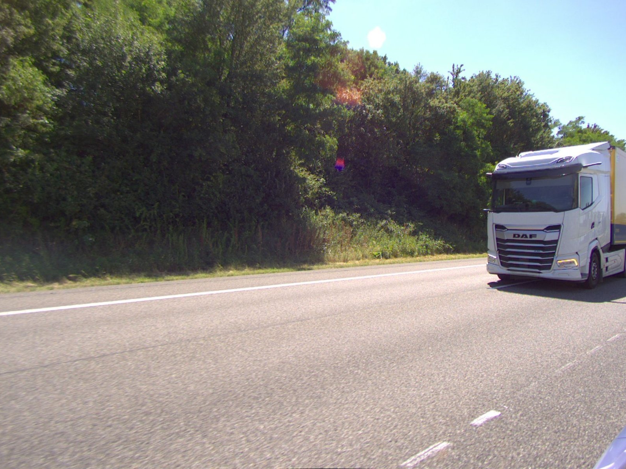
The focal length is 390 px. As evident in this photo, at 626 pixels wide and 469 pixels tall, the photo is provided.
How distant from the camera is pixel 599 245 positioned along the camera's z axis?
32.1ft

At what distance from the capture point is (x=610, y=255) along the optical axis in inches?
416

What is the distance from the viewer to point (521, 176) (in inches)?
411

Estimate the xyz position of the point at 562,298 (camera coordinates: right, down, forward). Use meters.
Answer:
(5.97, 1.37, 8.05)

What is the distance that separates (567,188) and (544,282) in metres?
3.17

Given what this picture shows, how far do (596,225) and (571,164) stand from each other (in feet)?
5.93

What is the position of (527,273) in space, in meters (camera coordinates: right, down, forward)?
(6.38, 1.02, 9.97)

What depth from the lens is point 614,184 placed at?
10683 mm

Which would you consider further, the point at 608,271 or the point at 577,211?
the point at 608,271

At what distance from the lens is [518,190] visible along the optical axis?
455 inches

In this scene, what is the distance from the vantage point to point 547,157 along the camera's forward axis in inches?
386

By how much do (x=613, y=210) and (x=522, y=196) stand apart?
96.4 inches

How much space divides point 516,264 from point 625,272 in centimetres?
530

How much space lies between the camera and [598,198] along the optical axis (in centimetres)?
968

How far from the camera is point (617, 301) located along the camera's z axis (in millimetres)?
7611

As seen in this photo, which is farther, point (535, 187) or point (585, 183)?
point (535, 187)

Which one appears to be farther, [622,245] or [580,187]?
[622,245]

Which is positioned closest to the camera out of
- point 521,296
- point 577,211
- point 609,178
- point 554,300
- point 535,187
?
point 554,300

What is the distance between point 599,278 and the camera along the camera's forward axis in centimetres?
978

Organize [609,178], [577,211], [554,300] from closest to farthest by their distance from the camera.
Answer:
1. [554,300]
2. [577,211]
3. [609,178]

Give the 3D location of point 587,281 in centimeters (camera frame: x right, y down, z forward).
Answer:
(793, 123, 974)

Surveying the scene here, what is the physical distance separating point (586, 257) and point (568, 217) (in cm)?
109

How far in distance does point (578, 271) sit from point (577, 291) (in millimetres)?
547
